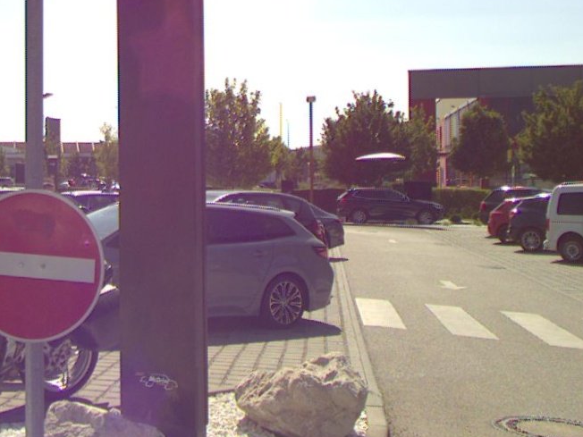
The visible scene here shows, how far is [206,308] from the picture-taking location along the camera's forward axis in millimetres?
9857

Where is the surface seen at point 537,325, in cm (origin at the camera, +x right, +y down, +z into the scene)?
(291, 124, 1203)

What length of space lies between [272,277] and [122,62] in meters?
5.75

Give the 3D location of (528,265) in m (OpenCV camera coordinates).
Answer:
(5.08, 0.96, 21.61)

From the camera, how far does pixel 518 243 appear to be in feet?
95.8

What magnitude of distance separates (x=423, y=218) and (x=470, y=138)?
1449 inches

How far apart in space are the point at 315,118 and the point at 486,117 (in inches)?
1407

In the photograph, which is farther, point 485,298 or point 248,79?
point 248,79

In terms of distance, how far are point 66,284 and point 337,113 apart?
4441cm

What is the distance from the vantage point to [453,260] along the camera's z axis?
22.1m

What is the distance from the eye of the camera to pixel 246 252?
10238 millimetres

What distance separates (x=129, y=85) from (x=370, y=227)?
3205 centimetres

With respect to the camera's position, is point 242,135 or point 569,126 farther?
point 569,126

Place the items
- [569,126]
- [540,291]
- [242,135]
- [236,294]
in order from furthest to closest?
[569,126] → [242,135] → [540,291] → [236,294]

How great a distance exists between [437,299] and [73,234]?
1124 cm

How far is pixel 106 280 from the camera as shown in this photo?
5.46m

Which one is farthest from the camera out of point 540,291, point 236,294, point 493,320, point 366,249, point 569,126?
point 569,126

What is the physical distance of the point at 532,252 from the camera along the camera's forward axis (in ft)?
83.9

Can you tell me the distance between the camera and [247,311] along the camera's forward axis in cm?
1025

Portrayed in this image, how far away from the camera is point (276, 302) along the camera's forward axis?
10636 mm

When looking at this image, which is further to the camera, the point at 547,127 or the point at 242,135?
the point at 547,127

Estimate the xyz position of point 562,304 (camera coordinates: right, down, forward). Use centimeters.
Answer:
(387, 118, 1456)

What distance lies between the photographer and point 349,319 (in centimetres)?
1154
